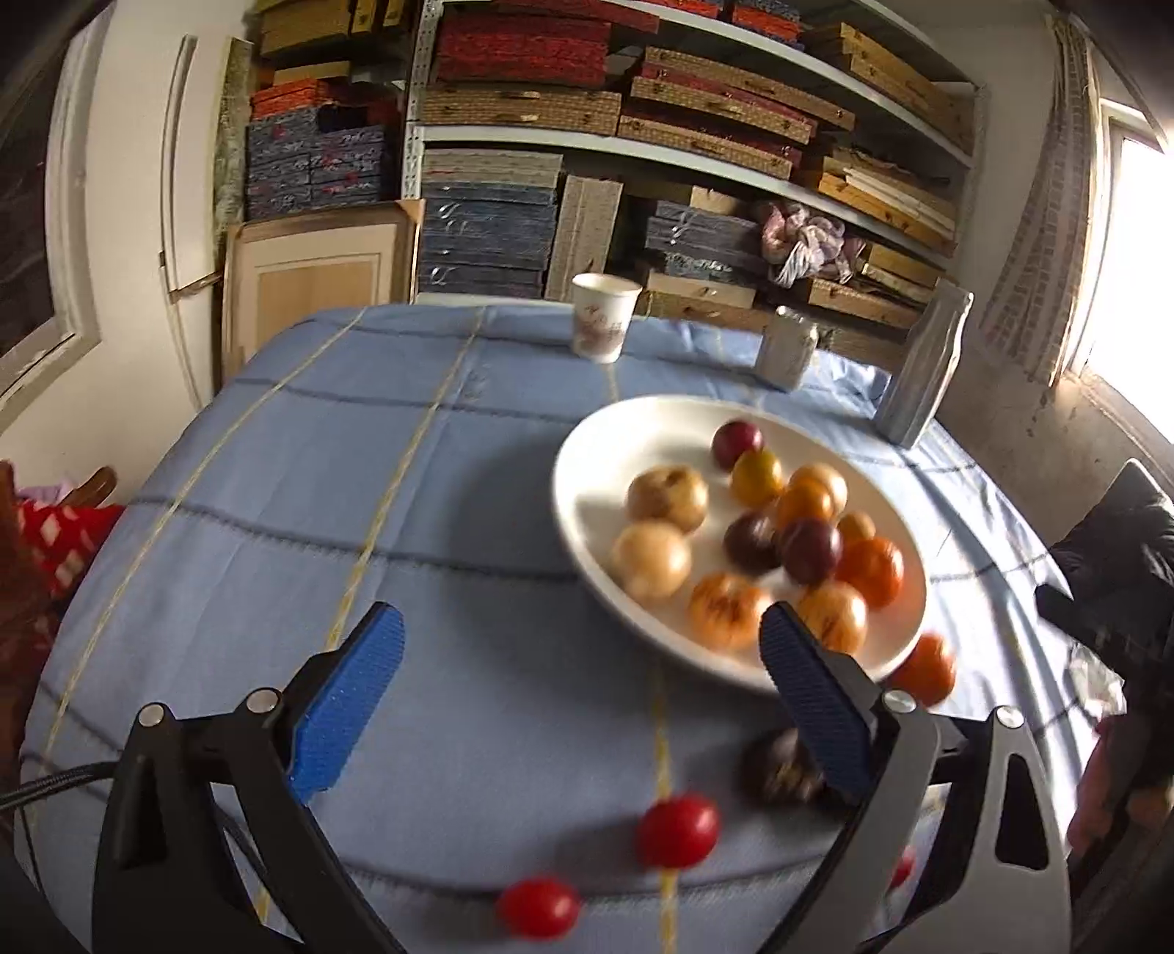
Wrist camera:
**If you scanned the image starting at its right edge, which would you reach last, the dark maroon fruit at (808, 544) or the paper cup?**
the paper cup

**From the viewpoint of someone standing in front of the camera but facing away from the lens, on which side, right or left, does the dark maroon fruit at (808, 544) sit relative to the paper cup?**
right

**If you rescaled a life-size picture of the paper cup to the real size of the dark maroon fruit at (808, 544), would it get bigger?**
no

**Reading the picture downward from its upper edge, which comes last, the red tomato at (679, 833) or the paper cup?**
the red tomato

